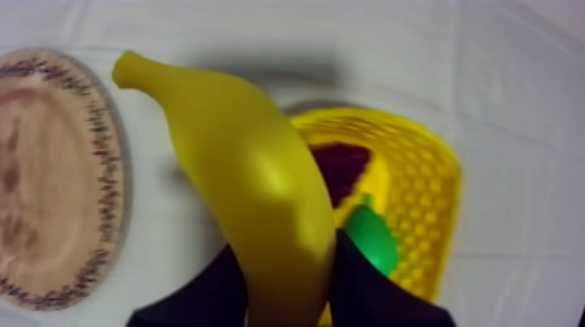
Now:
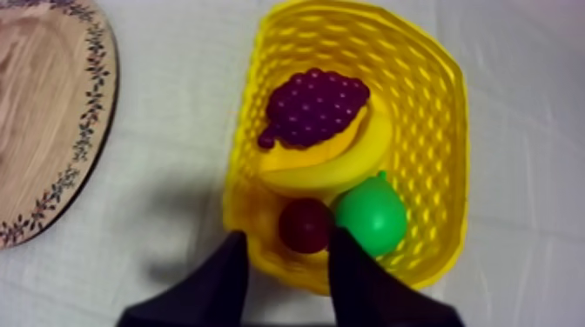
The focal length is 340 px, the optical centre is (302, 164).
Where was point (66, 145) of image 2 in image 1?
[91, 227]
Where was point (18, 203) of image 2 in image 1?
[59, 276]
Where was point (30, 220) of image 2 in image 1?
[74, 290]
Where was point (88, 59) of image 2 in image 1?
[94, 141]
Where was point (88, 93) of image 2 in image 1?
[101, 178]
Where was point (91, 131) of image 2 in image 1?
[114, 215]
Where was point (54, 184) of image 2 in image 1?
[87, 261]
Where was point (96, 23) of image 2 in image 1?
[93, 101]
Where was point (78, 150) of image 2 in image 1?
[106, 232]
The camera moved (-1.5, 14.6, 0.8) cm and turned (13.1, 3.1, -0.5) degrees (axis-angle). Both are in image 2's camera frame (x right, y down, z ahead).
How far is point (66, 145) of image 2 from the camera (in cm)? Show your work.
Same point in image 1: (91, 227)
Lens distortion: too large to triangulate
Depth ≈ 25.8 cm
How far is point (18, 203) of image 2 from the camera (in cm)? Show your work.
Same point in image 1: (59, 276)
Lens distortion: too large to triangulate
Depth ≈ 23.6 cm
